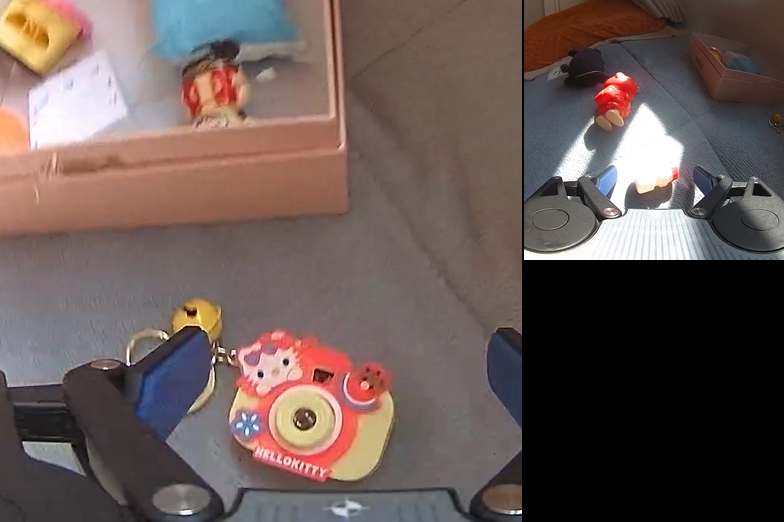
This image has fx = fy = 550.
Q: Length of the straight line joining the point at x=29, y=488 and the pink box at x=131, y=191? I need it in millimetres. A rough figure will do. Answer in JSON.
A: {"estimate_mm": 156}
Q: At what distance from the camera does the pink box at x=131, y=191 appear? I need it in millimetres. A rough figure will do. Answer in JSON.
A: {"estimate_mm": 206}
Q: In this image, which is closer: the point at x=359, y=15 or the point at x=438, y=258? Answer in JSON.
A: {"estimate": "point at x=438, y=258"}
